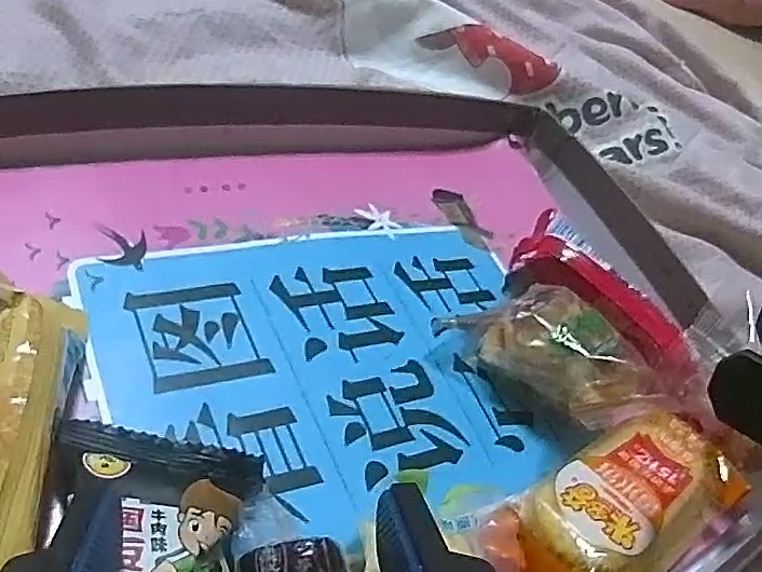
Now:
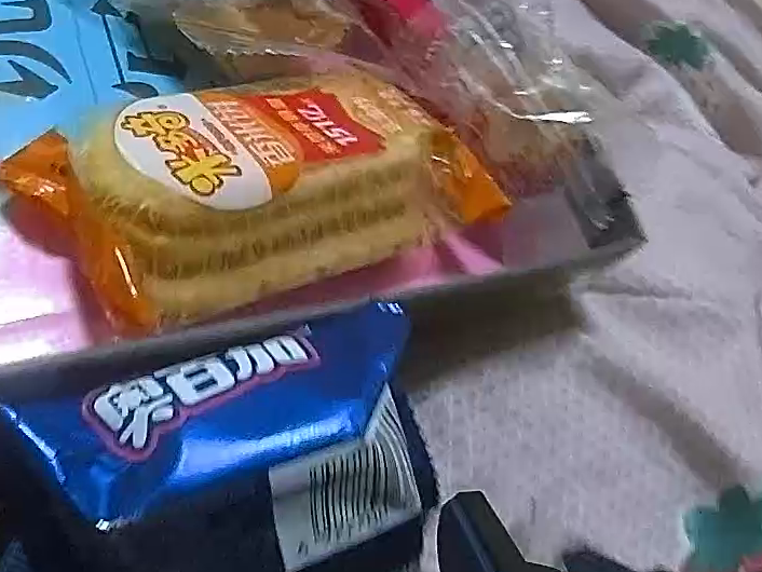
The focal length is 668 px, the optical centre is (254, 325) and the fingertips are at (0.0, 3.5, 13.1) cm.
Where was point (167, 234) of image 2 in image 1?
out of view
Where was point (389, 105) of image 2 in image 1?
[678, 434]
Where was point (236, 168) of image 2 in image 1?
[636, 524]
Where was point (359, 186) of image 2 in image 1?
[684, 509]
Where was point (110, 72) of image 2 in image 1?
[489, 430]
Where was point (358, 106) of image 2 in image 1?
[664, 442]
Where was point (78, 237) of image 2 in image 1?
out of view
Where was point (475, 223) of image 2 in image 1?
[731, 507]
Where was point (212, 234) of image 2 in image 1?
[627, 570]
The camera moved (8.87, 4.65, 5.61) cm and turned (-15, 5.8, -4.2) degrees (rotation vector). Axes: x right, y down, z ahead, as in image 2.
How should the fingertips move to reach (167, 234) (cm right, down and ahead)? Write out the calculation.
Match in image 1: out of view, so can't triangulate
Estimated depth ≈ 11.5 cm
Right of the camera = (x − centre x) × depth / focal length = (167 − 254) × 11.5 / 668 = -1.5 cm
Down from the camera = (y − centre y) × depth / focal length = (234 − 325) × 11.5 / 668 = -1.6 cm
From the fingertips = (right, down, depth) − fingertips = (-1.5, -1.6, 11.5) − (0.0, 3.5, 13.1) = (-1.5, -5.1, -1.6) cm
Between the fingers? no
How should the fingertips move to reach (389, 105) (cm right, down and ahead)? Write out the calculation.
Match in image 1: (678, 434)
Lens distortion: too large to triangulate
Estimated depth ≈ 15.0 cm
Right of the camera ≈ 3.2 cm
Down from the camera ≈ -5.2 cm
From the fingertips = (right, down, depth) − fingertips = (3.2, -5.2, 15.0) − (0.0, 3.5, 13.1) = (3.2, -8.7, 1.9) cm
Between the fingers? no
